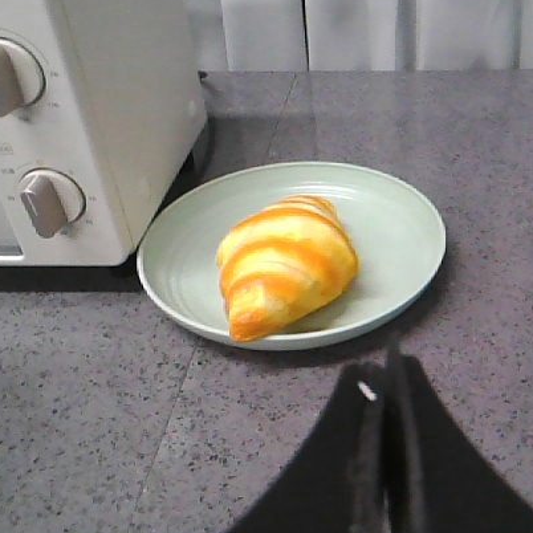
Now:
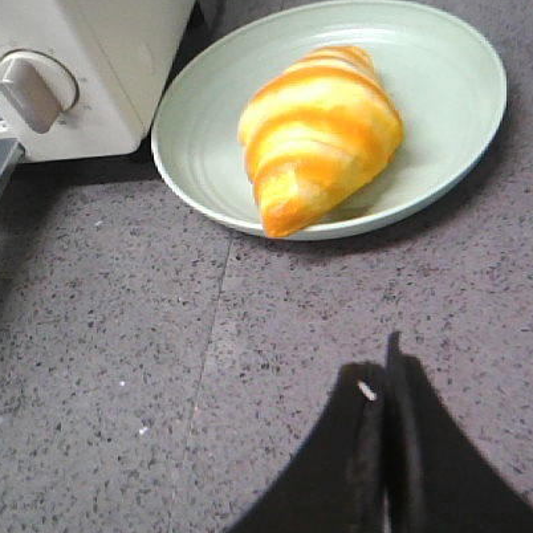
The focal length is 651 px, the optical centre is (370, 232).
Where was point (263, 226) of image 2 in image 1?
[229, 331]
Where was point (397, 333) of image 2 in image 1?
hidden
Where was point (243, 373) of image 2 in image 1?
[192, 462]
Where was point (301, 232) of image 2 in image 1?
[262, 340]
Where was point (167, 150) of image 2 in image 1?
[150, 266]
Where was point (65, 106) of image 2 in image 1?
[71, 218]
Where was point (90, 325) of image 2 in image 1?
[54, 411]
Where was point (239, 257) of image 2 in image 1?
[200, 363]
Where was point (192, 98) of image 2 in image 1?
[178, 226]
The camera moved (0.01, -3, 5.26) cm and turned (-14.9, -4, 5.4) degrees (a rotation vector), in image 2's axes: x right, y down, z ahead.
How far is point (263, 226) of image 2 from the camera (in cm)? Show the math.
Same point in image 1: (229, 331)
Lens distortion: small
Corrected for the turn = (229, 331) rotated by (14.9, 4, -5.4) degrees = (279, 171)
Parallax in y = 171 - 226 = -55 px
Pixels from centre = 171 - 232 = -61 px
Depth = (focal length * move down - pixels from centre * move ahead) / parallax = (651 * (-3) - (-61) * 5.26) / (-55) = (-1953 - (-320.86)) / (-55) = -1632.14 / (-55) = 29.7 cm
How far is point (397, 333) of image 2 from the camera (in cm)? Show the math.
Same point in image 1: hidden, so can't triangulate
Estimated depth ≈ 28.7 cm
